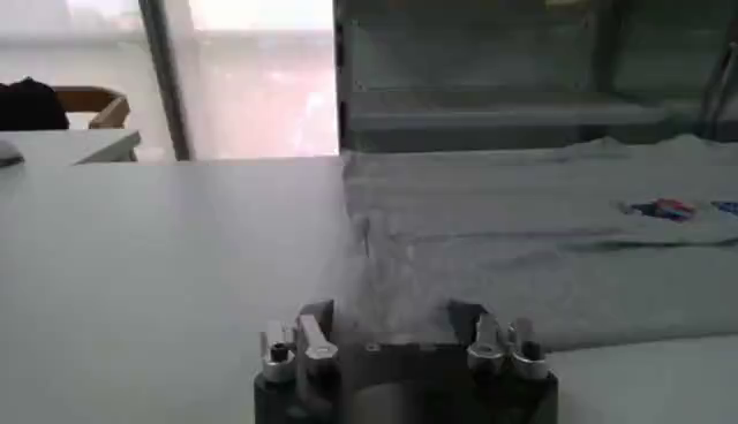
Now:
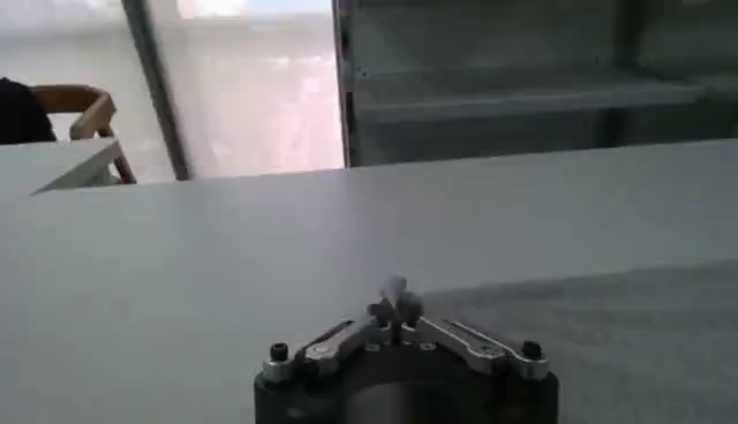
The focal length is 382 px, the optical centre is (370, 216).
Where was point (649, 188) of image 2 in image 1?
[573, 178]
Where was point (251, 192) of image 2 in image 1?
[250, 171]
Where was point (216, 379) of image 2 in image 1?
[216, 279]
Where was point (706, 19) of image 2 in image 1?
[668, 50]
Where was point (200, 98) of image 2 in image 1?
[207, 104]
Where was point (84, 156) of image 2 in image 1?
[108, 141]
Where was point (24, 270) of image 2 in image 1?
[70, 215]
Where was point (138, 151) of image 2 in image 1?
[147, 151]
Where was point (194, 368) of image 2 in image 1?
[200, 273]
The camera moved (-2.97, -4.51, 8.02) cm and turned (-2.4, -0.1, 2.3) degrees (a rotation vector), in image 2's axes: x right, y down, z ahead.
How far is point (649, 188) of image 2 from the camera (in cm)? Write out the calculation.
Same point in image 1: (573, 178)
Lens distortion: small
Without the rotation = (573, 178) rotated by (2.4, 0.1, -2.3) degrees = (573, 154)
Parallax in x = 573 − 649 = -76 px
Pixels from centre = 573 − 370 = 203 px
Depth = (focal length × move right − pixels from centre × move ahead) / parallax = (382 × (-2.97) − 203 × 8.02) / (-76) = (-1134.54 − 1628.06) / (-76) = -2762.6 / (-76) = 36.4 cm
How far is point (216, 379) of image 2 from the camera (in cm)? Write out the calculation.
Same point in image 1: (216, 279)
Lens distortion: small
Without the rotation = (216, 279) rotated by (2.4, 0.1, -2.3) degrees = (220, 269)
Parallax in y = 269 − 379 = -110 px
Pixels from centre = 269 − 216 = 53 px
Depth = (focal length × move down − pixels from centre × move ahead) / parallax = (382 × (-4.51) − 53 × 8.02) / (-110) = (-1722.82 − 425.06) / (-110) = -2147.88 / (-110) = 19.5 cm
